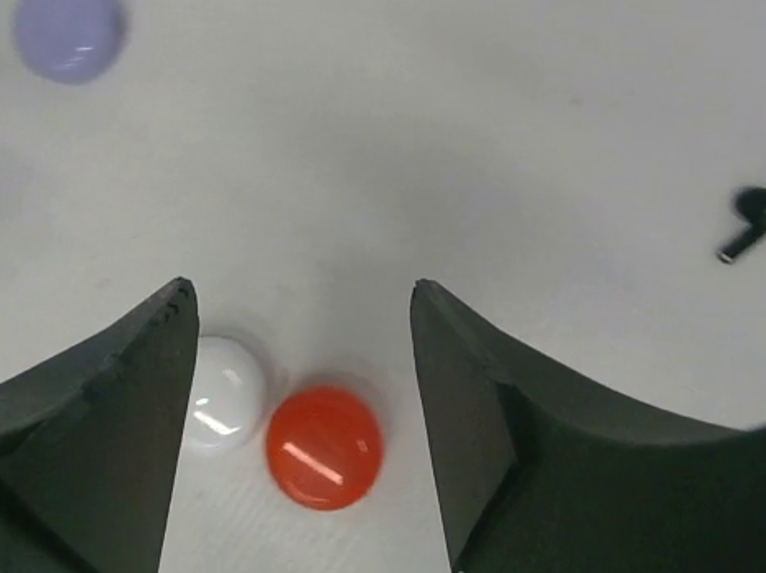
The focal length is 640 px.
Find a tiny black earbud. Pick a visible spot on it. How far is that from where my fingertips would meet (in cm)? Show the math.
Where the fingertips would meet: pixel (304, 292), depth ≈ 14.9 cm
Tiny black earbud: pixel (760, 204), depth ≈ 25.2 cm
Forward = object depth − fingertip depth = 25.2 − 14.9 = 10.3 cm
Right of the fingertips ≈ 18.0 cm
Down from the fingertips ≈ -2.2 cm
Distance = √(forward² + right² + down²) = √(10.3² + 18.0² + (-2.2)²) = 20.9 cm
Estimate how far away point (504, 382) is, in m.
0.086
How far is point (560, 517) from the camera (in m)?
0.062
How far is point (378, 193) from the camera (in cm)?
27.9
